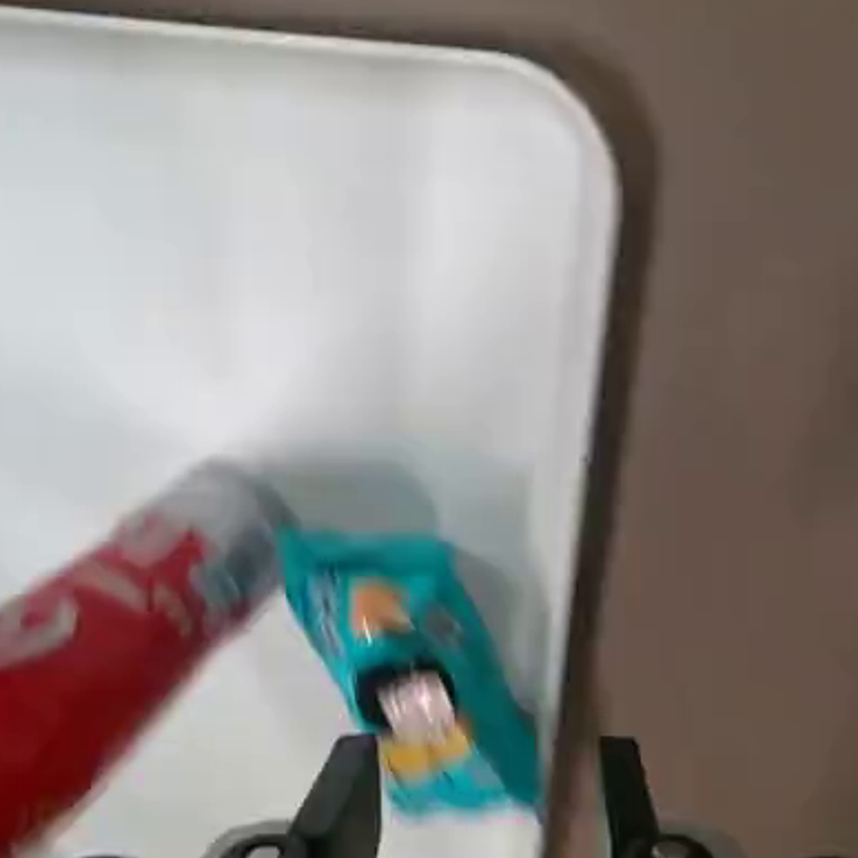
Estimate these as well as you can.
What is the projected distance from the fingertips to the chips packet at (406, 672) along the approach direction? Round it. about 9 cm
